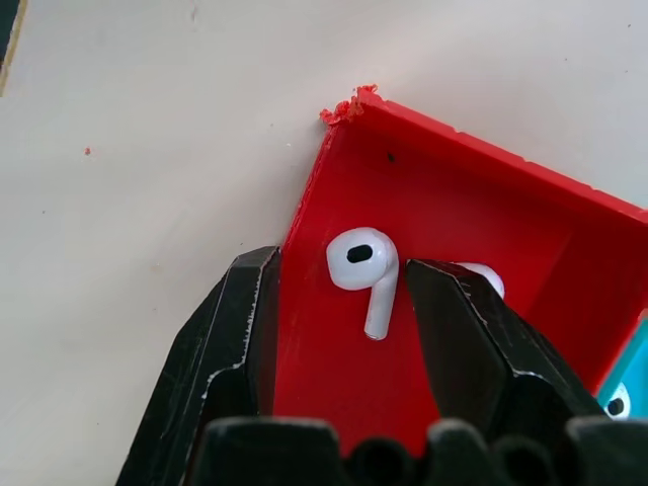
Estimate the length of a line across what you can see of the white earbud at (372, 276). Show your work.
Actual size ≈ 2.4 cm
Edge pixels: (344, 232), (391, 307)
Apparent size = √((391 - 344)² + (307 - 232)²) = 89 px
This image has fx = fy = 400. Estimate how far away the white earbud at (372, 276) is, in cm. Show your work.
Distance from the camera = focal length · actual size / apparent size = 400 · 2.4 / 89 = 10.8 cm
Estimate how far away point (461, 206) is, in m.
0.106
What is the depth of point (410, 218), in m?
0.106
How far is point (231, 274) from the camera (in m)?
0.078
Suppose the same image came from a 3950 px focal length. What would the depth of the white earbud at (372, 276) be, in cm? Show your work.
Distance from the camera = focal length · actual size / apparent size = 3950 · 2.4 / 89 = 106.5 cm
